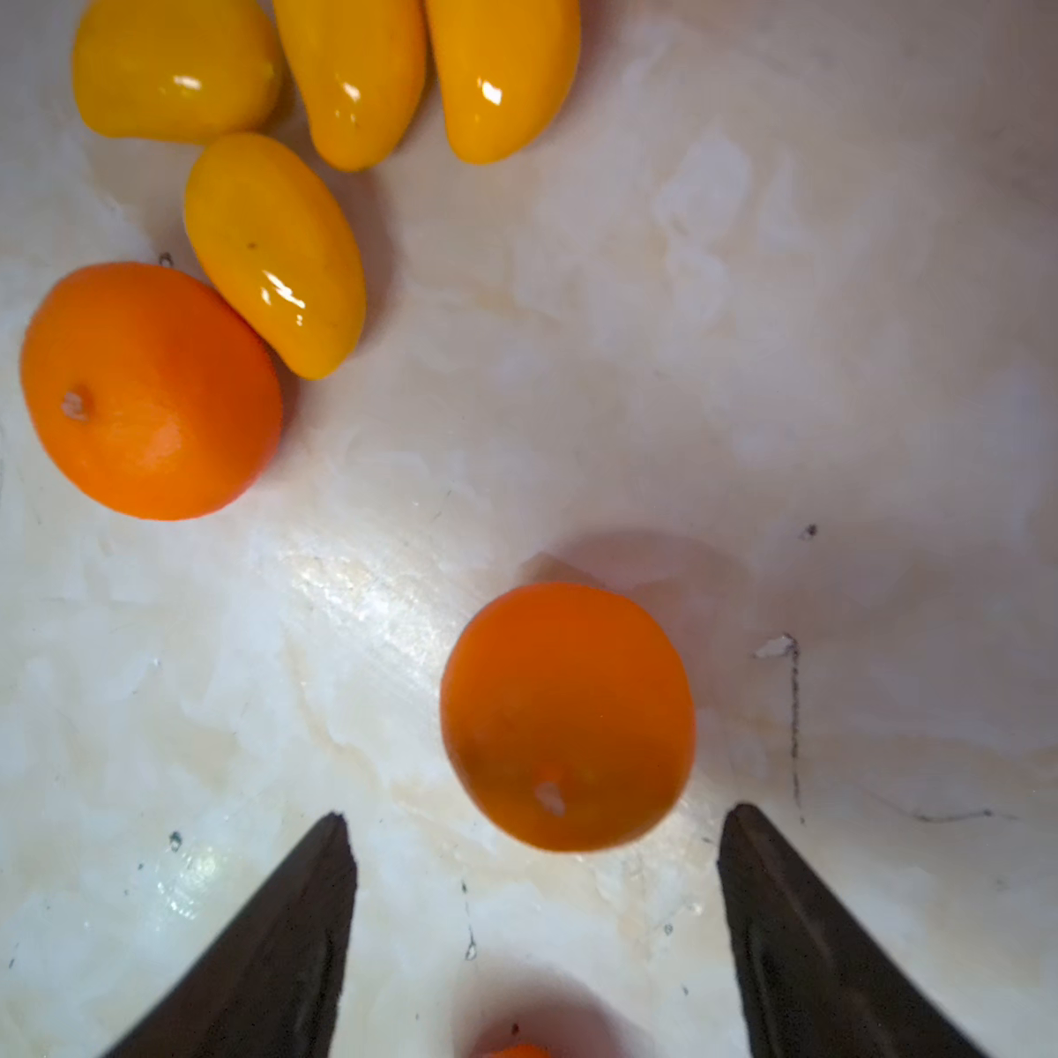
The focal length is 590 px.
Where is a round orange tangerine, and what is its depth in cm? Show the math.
Pixel: (569, 711)
Endpoints: (441, 717), (694, 717)
Size in pixels = 694 − 441 = 253 px
Real size ≈ 4.2 cm
Depth = focal length × real size ÷ size in pixels = 590 × 4.2 ÷ 253 = 9.8 cm
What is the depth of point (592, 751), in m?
0.090
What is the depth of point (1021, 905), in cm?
10.8
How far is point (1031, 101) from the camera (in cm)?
9.5
